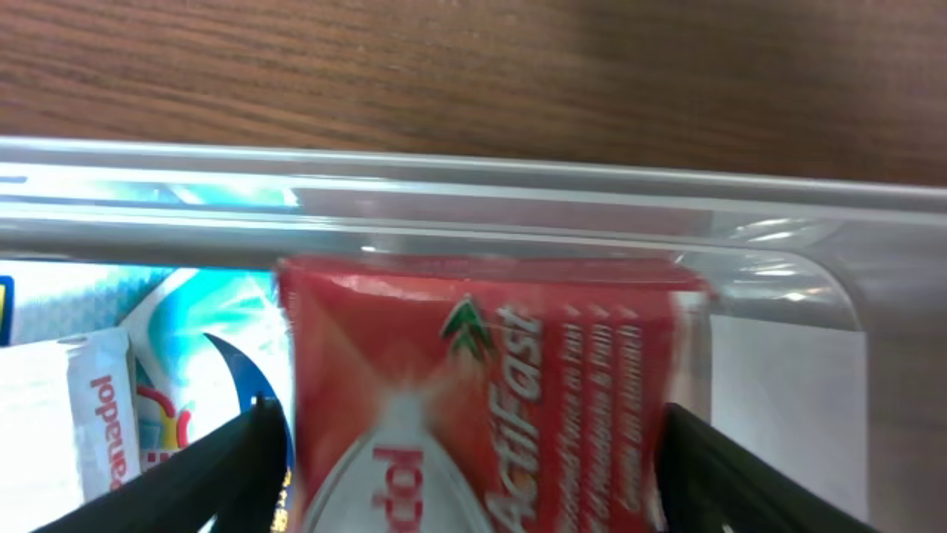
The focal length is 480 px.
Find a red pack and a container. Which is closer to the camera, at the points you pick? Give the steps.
Red pack: at (484, 364), depth ~ 8.2 cm
Container: at (817, 253), depth ~ 16.7 cm
Depths: 8.2 < 16.7
Closer: red pack
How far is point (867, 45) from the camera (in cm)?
17.3
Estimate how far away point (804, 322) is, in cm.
16.6
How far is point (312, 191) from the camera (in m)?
0.161
